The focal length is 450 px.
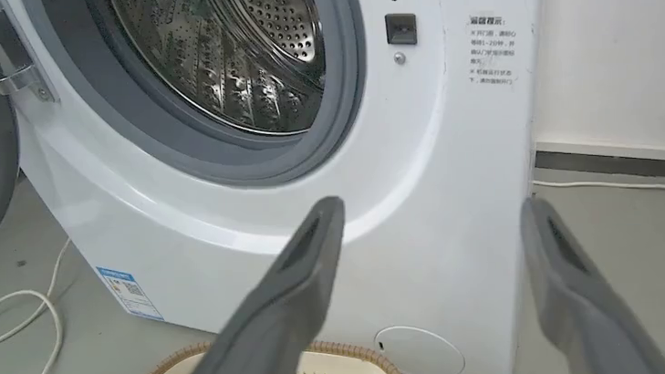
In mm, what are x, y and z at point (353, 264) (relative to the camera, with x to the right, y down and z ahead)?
(22, 80, 470)

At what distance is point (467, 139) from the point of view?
326mm

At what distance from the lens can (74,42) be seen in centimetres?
49.3

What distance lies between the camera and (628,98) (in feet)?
2.41

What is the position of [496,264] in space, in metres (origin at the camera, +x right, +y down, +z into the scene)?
(0.149, 0.072, 0.392)

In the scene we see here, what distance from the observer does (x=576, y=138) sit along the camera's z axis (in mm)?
828

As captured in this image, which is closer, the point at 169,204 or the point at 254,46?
the point at 254,46

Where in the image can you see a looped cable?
(59, 329)

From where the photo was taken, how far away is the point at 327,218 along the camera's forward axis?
0.338ft

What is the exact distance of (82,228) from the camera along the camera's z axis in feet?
2.15

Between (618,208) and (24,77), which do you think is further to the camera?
(618,208)

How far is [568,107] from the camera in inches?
31.35

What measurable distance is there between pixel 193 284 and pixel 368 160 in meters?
0.35

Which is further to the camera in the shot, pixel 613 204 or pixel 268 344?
pixel 613 204

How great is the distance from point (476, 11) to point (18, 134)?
50.7 cm

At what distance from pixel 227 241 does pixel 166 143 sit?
0.13 meters

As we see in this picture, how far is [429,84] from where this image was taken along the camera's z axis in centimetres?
33.2

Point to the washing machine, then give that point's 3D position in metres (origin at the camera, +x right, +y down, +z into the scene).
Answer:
[422, 244], at (0.084, 0.053, 0.414)

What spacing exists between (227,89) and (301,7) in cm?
16.0
